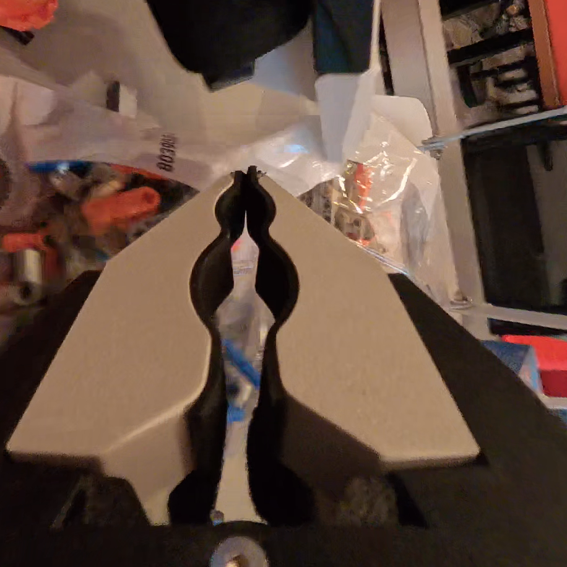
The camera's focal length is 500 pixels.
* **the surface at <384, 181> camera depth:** 275 mm
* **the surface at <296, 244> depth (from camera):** 102 mm
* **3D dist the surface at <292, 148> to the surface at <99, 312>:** 116 mm
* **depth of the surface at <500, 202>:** 1299 mm
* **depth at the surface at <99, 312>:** 84 mm
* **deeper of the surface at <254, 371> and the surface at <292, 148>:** the surface at <254, 371>
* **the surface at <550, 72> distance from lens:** 1399 mm
